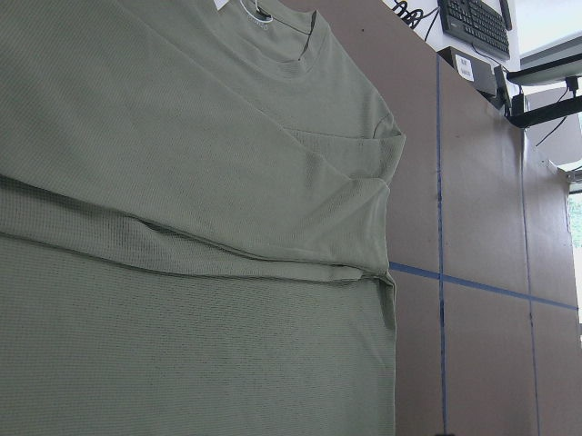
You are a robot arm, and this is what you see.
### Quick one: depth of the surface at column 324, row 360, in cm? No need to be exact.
That's 45 centimeters.

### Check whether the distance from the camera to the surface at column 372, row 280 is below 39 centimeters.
No.

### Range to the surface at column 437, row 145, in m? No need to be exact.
It's roughly 0.71 meters from the lens.

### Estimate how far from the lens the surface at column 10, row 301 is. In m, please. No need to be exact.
Depth: 0.26 meters.

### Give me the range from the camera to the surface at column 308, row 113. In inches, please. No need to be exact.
It's 19 inches away.

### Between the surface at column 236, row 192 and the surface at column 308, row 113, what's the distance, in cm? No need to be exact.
15 centimeters

